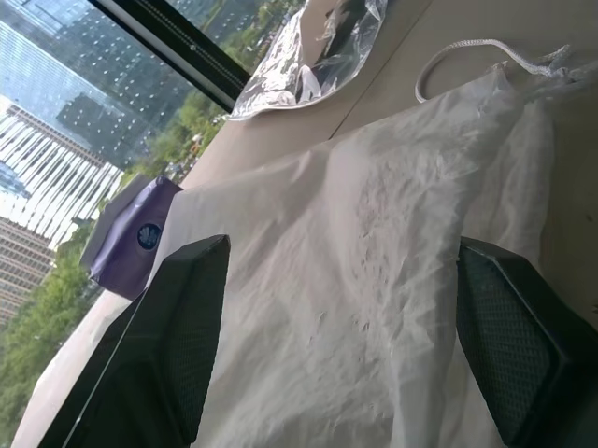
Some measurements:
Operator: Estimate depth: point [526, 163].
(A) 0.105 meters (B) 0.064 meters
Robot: A
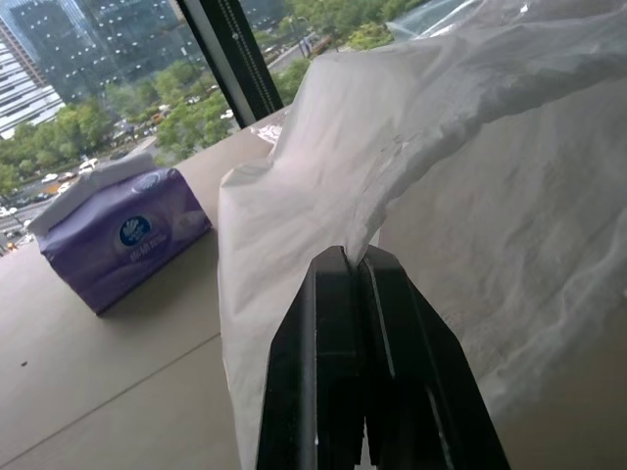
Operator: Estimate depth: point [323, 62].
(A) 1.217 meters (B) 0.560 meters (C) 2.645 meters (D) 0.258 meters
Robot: D
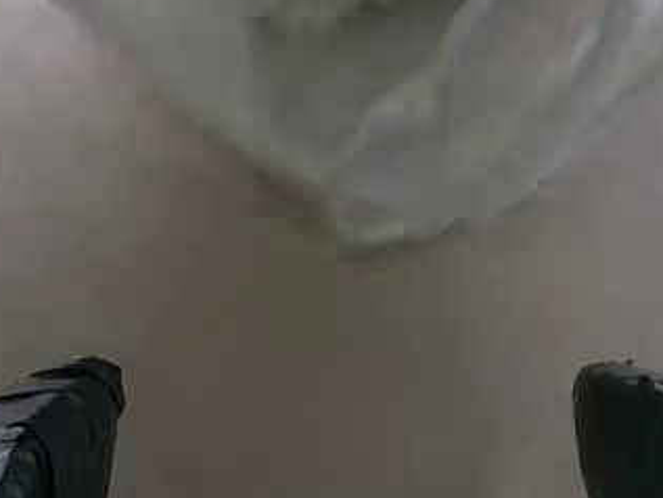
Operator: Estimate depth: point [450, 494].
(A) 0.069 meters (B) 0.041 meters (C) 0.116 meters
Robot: C
